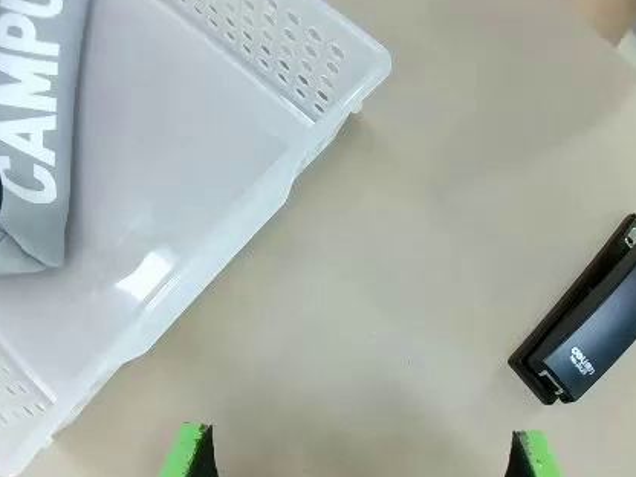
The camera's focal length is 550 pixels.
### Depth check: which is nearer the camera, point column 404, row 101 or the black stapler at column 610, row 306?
The closer one is the black stapler at column 610, row 306.

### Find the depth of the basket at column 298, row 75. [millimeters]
Around 253 mm.

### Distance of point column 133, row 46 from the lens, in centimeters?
The camera is 28.0 cm from point column 133, row 46.

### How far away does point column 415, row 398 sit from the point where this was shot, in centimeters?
It's 25.5 cm away.

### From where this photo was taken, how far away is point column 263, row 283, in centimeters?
About 26.0 cm.

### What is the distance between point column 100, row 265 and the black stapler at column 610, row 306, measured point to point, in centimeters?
Approximately 24.2 cm.

